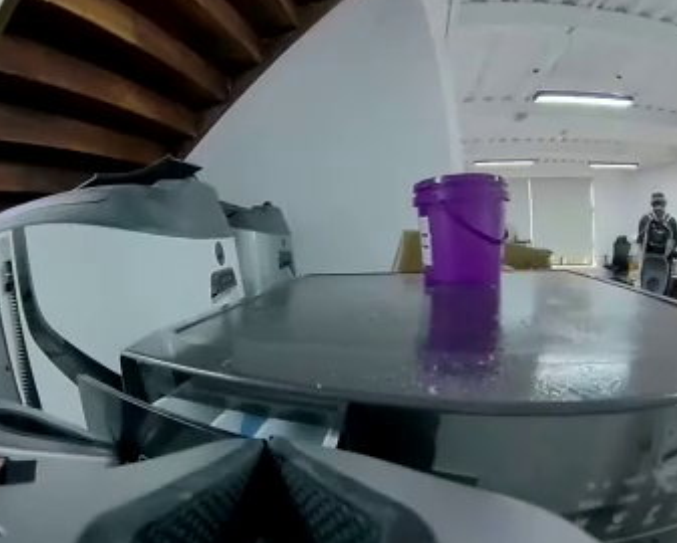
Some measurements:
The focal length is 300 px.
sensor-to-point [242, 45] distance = 126.5 centimeters
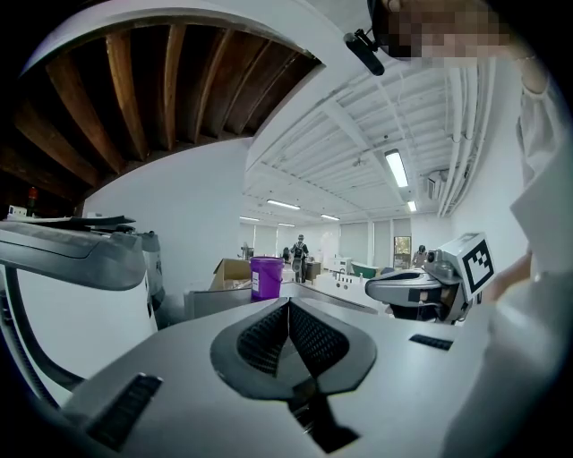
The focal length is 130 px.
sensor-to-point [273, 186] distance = 345.0 centimeters
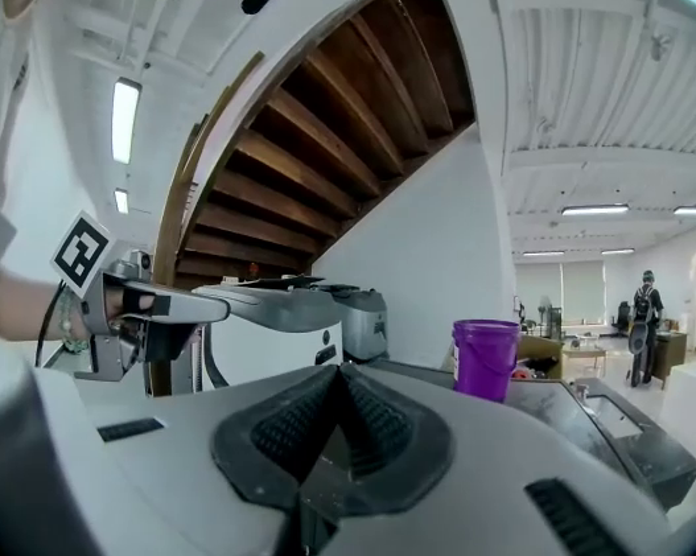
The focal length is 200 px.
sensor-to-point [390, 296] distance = 163.5 centimeters
